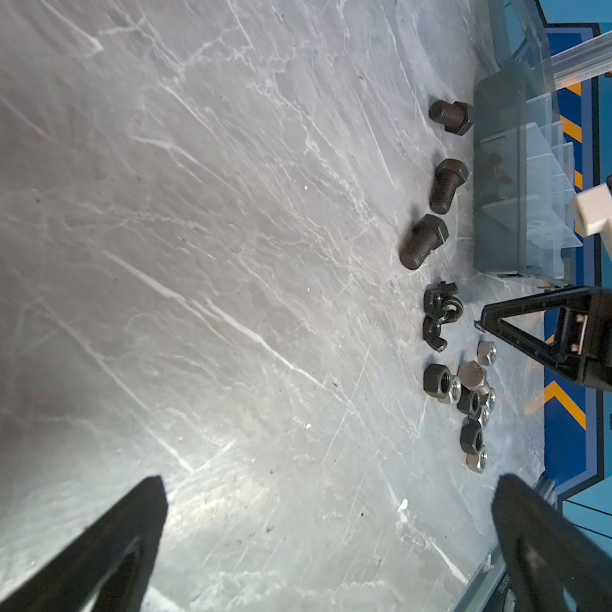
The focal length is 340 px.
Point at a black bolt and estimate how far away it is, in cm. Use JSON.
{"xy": [430, 232], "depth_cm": 25.8}
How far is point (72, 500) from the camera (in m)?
0.112
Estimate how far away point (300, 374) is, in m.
0.185
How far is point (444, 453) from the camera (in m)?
0.314
